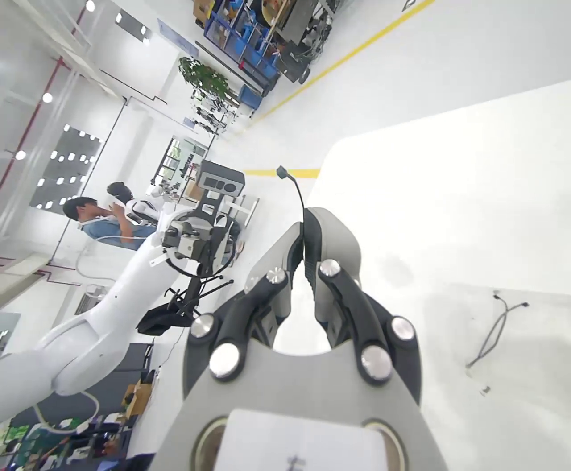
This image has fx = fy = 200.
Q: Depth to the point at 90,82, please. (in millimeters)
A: 4825
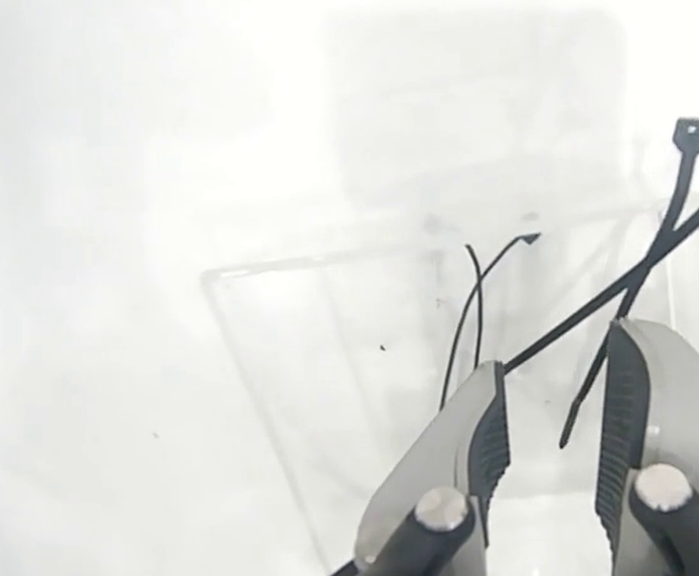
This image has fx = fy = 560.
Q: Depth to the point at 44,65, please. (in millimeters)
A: 165
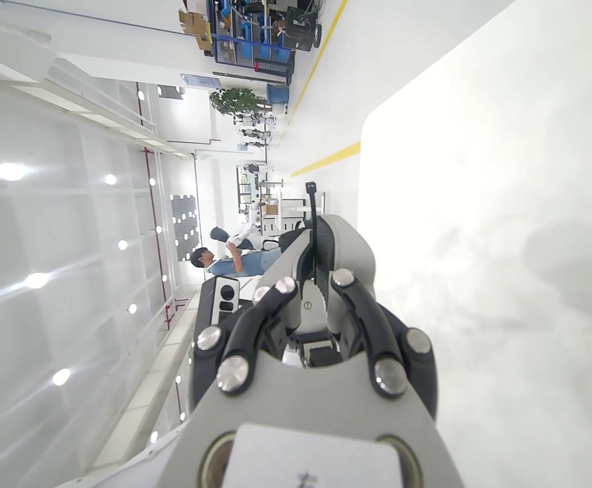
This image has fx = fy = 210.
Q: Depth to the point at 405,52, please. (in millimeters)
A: 1308
